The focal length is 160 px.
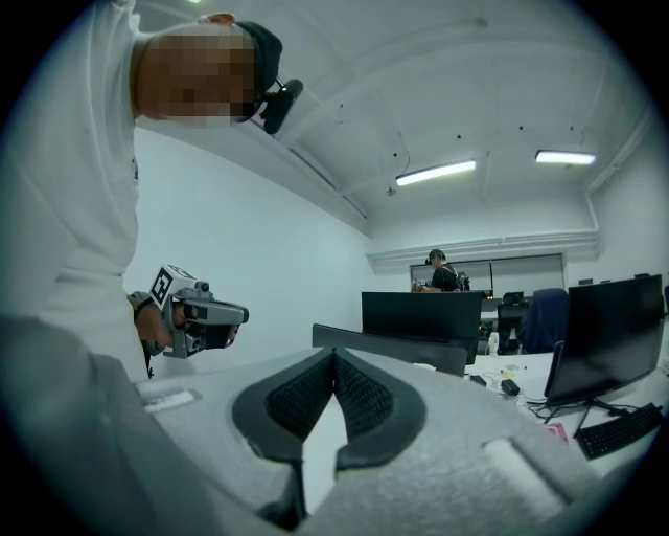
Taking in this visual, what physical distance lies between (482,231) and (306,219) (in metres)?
3.360

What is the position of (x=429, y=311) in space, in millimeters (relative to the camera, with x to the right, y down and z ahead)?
(459, 213, 710)

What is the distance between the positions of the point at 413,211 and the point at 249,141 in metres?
3.496

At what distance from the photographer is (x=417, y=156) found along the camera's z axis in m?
2.242

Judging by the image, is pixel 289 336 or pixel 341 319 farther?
pixel 341 319

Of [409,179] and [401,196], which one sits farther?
[401,196]

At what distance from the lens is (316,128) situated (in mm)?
1944

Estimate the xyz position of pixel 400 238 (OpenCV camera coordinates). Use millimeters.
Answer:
(1500, -719, 3532)

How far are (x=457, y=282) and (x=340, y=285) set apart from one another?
1.756 metres

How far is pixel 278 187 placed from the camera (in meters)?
1.910

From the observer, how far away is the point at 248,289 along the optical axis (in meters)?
1.462

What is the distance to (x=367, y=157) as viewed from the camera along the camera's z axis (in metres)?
2.457

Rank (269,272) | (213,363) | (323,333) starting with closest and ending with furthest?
(323,333)
(213,363)
(269,272)

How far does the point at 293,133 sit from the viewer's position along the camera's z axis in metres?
1.837

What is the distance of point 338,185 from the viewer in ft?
10.160

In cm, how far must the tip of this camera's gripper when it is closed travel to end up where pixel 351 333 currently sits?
75.2

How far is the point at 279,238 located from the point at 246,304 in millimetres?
860

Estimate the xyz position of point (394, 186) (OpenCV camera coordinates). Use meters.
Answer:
(1.050, -1.494, 2.606)

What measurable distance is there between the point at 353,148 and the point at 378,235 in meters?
2.144

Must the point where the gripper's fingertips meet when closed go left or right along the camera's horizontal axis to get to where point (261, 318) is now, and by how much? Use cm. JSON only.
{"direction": "left", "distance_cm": 78.3}

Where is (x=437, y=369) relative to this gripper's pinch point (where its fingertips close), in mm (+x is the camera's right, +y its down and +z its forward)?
(416, 356, 411)

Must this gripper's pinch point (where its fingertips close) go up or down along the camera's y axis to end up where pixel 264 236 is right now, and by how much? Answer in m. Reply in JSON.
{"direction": "up", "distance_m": 0.424}

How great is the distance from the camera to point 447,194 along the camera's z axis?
9.636ft

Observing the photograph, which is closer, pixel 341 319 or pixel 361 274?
pixel 341 319

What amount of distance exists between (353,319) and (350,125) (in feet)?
10.695

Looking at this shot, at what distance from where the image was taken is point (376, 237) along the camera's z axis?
154.68 inches

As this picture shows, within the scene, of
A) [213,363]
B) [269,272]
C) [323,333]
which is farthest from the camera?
[269,272]
